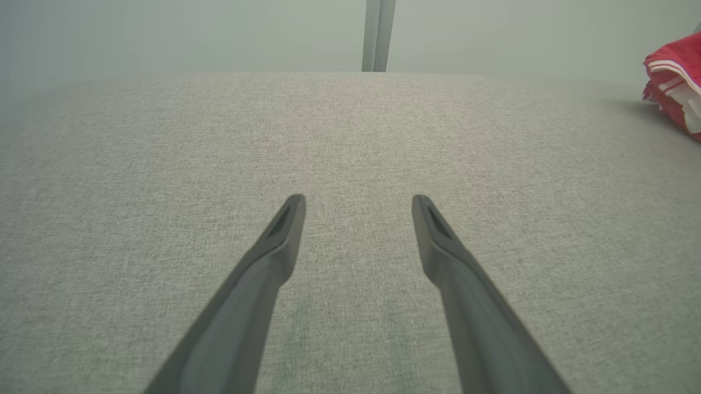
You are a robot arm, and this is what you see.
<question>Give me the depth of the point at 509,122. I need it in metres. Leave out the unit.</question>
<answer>0.280</answer>
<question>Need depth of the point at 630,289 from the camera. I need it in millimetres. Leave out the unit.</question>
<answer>156</answer>
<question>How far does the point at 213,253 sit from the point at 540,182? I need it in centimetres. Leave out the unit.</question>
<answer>24.3</answer>
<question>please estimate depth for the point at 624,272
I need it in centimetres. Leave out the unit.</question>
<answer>16.3</answer>
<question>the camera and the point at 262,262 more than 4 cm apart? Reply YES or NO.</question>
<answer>YES</answer>
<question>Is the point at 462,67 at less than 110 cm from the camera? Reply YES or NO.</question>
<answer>YES</answer>
